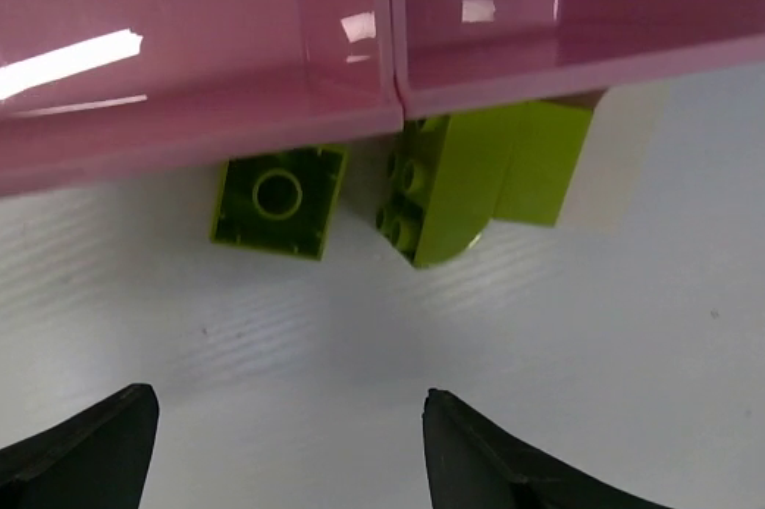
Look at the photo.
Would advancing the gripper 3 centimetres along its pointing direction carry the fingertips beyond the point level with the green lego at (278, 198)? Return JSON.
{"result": false}

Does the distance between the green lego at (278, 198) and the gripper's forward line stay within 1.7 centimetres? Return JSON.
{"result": false}

